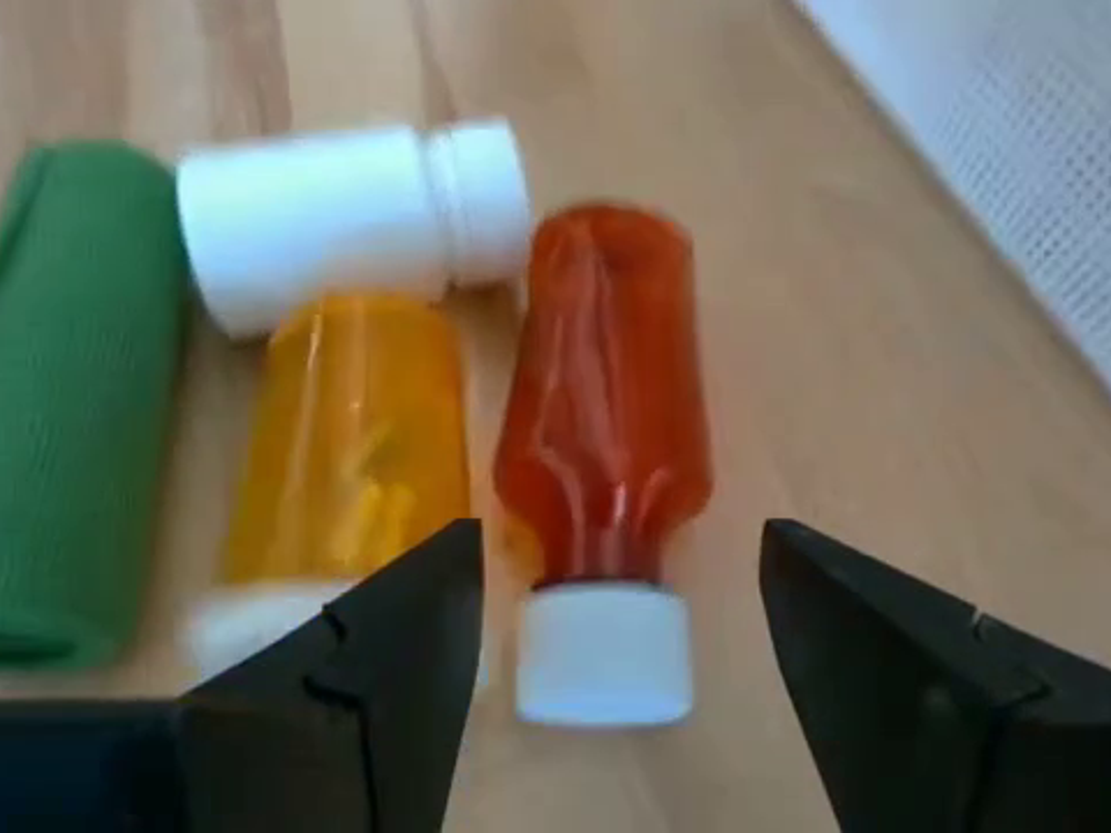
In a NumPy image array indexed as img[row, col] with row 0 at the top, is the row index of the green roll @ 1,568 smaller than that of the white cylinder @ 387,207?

no

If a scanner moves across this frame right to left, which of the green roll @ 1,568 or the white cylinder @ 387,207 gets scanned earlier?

the white cylinder

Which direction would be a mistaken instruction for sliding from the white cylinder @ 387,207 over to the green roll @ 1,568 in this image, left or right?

right

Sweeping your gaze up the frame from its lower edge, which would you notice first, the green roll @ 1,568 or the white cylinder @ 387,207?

the green roll

